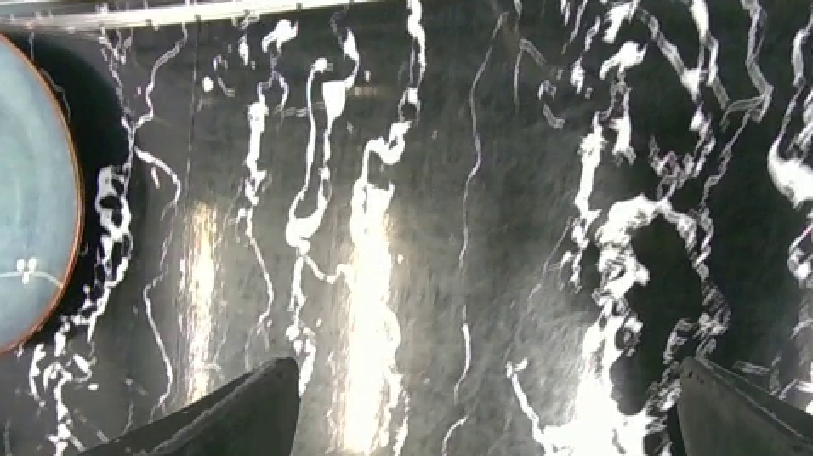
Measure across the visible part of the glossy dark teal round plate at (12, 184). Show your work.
Real size: about 17.9 cm
Opposite edges: (12, 46), (12, 347)
Size in the image = 347 - 46 = 301 px
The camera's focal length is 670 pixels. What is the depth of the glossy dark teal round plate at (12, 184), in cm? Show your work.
Depth = focal length * real size / size in the image = 670 * 17.9 / 301 = 39.8 cm
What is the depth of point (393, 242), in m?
0.368
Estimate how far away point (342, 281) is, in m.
0.377
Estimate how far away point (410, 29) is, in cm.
35.5
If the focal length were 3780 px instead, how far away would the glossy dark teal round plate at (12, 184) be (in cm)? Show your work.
Depth = focal length * real size / size in the image = 3780 * 17.9 / 301 = 224.8 cm
